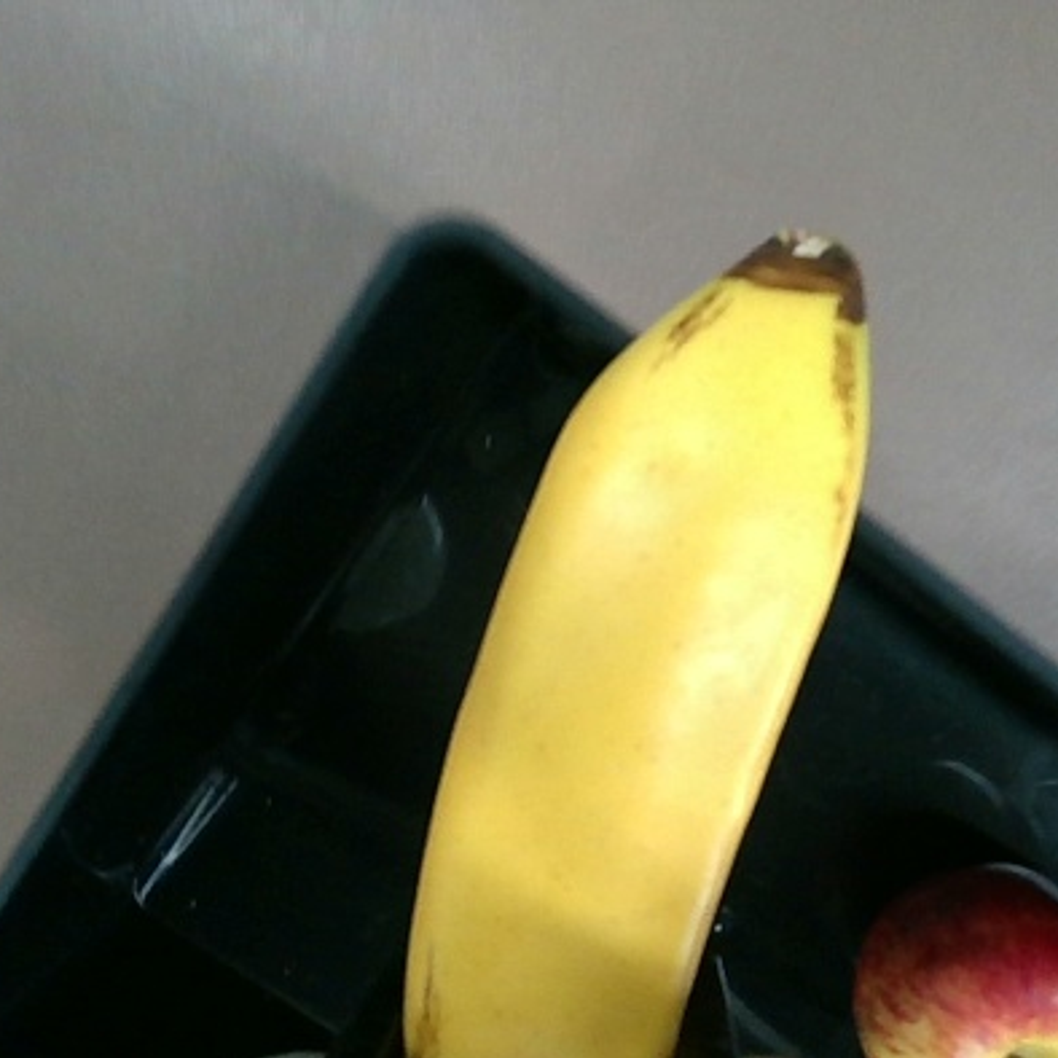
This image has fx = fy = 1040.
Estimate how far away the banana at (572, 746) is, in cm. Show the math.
Real size: about 3.7 cm
Edges: (457, 714), (757, 798)
Size in the image = sqrt((757 - 457)^2 + (798 - 714)^2) = 312 px
Depth = focal length * real size / size in the image = 1040 * 3.7 / 312 = 12.3 cm
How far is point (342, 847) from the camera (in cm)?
31.5
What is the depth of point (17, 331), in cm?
27.7
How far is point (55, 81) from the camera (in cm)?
25.9
